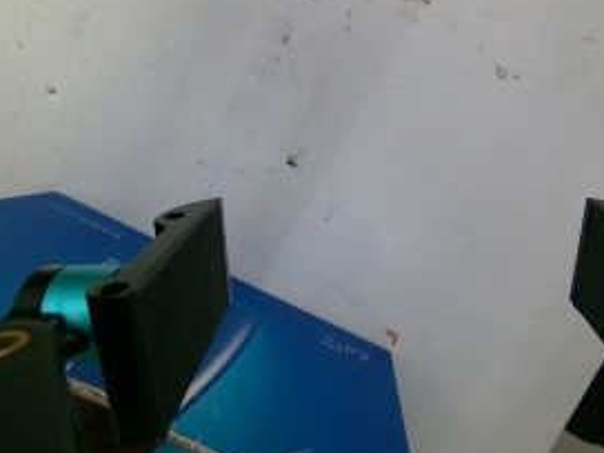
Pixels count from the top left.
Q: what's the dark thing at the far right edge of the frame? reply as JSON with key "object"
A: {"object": "gripper finger"}
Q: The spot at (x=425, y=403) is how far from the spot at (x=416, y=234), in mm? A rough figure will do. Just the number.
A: 121
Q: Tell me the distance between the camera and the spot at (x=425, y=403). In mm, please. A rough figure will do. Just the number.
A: 333
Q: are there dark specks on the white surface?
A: Yes, several
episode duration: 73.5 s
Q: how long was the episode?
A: 73.5 s
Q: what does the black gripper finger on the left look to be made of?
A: Probably plastic
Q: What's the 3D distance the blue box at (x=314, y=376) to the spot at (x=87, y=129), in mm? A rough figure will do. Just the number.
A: 209
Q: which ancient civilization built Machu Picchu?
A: The Inca
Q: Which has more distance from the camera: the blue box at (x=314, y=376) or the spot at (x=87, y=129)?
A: spot at (x=87, y=129)
